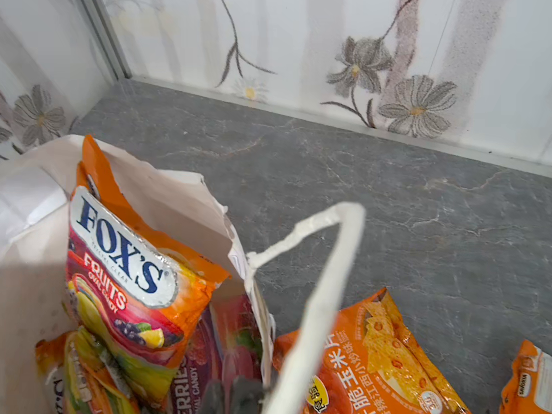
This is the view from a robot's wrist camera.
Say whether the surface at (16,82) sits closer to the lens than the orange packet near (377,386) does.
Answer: No.
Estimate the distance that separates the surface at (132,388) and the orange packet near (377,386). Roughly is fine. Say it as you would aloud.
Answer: Two hundred forty millimetres.
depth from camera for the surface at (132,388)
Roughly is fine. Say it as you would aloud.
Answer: Two hundred seventeen millimetres.
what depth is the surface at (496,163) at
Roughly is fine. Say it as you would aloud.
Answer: Five hundred thirty-seven millimetres.
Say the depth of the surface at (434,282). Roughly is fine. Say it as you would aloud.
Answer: Four hundred thirty-three millimetres.
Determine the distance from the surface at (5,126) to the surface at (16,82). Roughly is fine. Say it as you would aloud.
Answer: Seventy-six millimetres.
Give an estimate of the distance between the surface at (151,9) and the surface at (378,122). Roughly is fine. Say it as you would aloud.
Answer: Four hundred forty-three millimetres.
